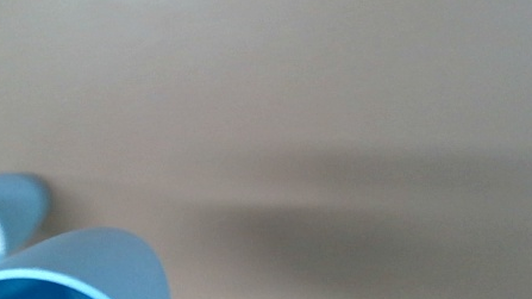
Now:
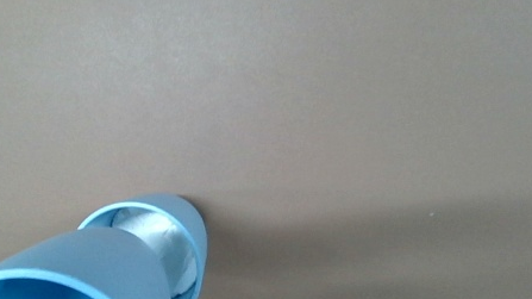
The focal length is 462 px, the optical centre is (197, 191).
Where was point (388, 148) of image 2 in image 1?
[185, 168]
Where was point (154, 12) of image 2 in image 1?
[10, 24]
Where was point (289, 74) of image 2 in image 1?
[115, 96]
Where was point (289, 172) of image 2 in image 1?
[109, 173]
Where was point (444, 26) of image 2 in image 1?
[238, 80]
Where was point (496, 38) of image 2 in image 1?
[276, 97]
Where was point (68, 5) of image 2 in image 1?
out of view
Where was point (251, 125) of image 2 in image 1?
[82, 132]
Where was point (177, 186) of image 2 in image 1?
[22, 170]
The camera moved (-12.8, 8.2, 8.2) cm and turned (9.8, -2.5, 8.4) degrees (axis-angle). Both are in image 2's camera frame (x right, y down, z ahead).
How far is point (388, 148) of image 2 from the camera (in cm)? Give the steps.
Match in image 1: (185, 168)
Lens distortion: small
With the camera's turn undone = (185, 168) rotated by (-9.8, 2.5, -8.4) degrees = (208, 248)
Parallax in x = 208 - 388 = -180 px
Pixels from centre = 208 - 197 = 11 px
Depth = (focal length * move right - pixels from centre * move ahead) / parallax = (462 * (-12.8) - 11 * 8.2) / (-180) = (-5913.6 - 90.2) / (-180) = -6003.8 / (-180) = 33.4 cm
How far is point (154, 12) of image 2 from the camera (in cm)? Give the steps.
Match in image 1: (10, 24)
Lens distortion: small
With the camera's turn undone = (10, 24) rotated by (-9.8, 2.5, -8.4) degrees = (25, 136)
Parallax in x = 25 - 154 = -129 px
Pixels from centre = 25 - 197 = -172 px
Depth = (focal length * move right - pixels from centre * move ahead) / parallax = (462 * (-12.8) - (-172) * 8.2) / (-129) = (-5913.6 - (-1410.4)) / (-129) = -4503.2 / (-129) = 34.9 cm
